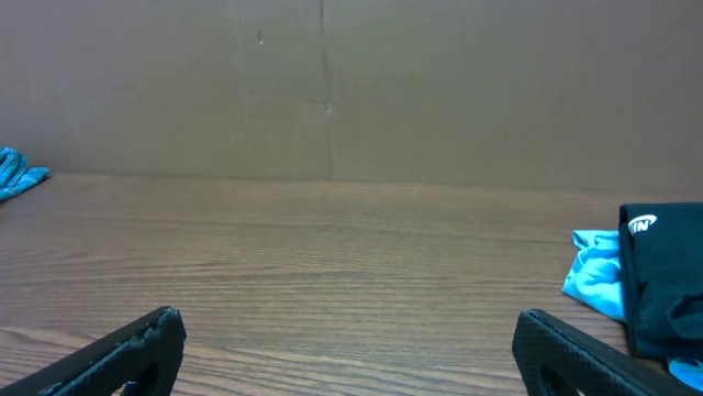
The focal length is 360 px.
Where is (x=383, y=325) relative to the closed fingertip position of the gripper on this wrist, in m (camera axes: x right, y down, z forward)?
(0.034, 0.087, 0.244)

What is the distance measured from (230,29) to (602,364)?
2.031ft

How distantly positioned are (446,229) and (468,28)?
0.956 feet

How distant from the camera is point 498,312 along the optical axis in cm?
34.8

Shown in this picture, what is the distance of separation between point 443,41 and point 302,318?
1.415 feet

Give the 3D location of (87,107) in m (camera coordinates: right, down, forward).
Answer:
(-0.482, -0.165, 0.652)

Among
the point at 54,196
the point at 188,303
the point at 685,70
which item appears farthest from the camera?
the point at 54,196

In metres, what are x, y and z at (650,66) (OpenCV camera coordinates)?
(0.427, -0.184, 0.499)

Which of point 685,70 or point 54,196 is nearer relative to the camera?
point 685,70

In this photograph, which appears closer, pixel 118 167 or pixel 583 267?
pixel 583 267

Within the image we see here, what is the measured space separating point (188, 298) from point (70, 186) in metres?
0.469

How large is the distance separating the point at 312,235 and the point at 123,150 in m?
0.454

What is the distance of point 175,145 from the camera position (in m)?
0.660

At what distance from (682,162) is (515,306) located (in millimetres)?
433

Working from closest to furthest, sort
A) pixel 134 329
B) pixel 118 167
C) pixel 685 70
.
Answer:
pixel 134 329 < pixel 685 70 < pixel 118 167

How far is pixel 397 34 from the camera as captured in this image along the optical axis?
0.529 metres

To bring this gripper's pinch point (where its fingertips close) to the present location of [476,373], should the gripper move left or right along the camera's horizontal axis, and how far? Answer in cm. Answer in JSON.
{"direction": "right", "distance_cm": 10.4}

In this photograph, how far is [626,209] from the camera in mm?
385

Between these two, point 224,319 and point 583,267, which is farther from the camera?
point 583,267

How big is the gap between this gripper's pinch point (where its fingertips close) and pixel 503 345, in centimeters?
27.5

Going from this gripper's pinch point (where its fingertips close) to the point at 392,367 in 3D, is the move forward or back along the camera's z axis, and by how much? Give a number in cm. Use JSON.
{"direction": "forward", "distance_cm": 20.1}

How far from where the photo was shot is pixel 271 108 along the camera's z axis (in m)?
0.604

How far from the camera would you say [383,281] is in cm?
39.6

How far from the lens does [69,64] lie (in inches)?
24.40

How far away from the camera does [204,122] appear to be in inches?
24.86

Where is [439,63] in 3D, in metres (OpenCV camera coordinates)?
(0.139, -0.202, 0.538)

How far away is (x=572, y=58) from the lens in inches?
20.04
